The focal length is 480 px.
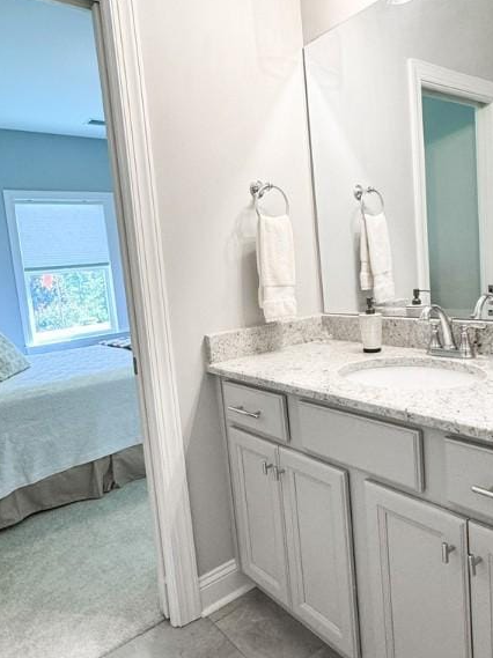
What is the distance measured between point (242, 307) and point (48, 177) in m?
3.62

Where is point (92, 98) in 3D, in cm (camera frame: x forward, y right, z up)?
(370, -117, 176)

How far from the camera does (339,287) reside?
1950 mm

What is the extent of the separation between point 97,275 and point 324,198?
11.7 ft

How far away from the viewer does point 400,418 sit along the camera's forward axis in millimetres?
1021

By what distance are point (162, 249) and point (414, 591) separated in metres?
1.21

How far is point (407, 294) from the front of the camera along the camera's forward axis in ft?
5.53

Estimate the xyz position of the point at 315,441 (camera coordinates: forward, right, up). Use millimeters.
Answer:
(1306, 191, -308)

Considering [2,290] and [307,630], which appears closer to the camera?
[307,630]

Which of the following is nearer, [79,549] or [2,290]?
[79,549]

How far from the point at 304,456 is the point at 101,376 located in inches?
70.3

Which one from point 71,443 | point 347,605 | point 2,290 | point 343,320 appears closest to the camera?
point 347,605

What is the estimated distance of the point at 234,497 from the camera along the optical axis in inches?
69.5

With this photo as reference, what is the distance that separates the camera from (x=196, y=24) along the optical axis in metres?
1.63

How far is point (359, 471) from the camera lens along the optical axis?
120cm

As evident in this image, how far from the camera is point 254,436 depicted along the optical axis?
1.57 m

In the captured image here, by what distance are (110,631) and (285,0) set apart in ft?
7.91

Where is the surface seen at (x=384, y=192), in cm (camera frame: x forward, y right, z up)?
(174, 51, 51)

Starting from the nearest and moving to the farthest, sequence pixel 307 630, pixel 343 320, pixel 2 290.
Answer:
pixel 307 630
pixel 343 320
pixel 2 290

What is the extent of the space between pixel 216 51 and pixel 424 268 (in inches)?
41.4

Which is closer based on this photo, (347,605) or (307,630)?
(347,605)

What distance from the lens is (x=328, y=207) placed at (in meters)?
1.93

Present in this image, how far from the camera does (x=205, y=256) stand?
170cm
